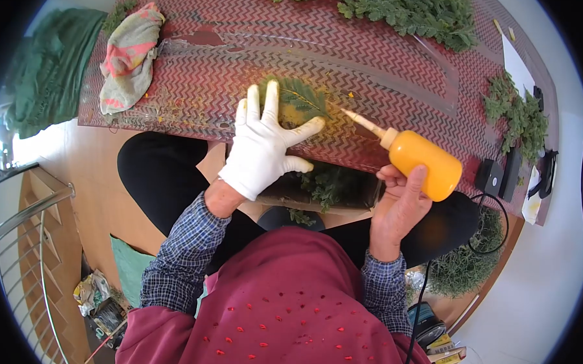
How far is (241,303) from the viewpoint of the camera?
215 mm

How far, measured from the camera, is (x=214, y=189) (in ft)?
0.824

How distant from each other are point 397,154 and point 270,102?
0.618ft

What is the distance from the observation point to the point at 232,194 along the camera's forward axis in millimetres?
245

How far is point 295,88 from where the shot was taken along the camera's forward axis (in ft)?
0.977

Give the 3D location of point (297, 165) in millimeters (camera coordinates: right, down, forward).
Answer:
(10, -25, 303)

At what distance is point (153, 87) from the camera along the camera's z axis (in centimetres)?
30.6

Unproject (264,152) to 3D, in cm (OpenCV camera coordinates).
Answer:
(-3.4, -3.7, 24.9)

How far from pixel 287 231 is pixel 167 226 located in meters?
0.233

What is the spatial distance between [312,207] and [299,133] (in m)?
0.319

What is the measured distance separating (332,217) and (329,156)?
0.514 m

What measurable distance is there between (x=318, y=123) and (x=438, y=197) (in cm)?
19.8

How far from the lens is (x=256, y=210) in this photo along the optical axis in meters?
0.795

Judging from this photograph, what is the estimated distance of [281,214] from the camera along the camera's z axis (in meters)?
0.797

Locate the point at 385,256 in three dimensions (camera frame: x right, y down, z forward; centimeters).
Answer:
(14.1, 11.1, 25.9)

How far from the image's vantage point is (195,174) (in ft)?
1.209

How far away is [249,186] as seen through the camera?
0.248 meters

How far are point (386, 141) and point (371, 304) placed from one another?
0.291 metres
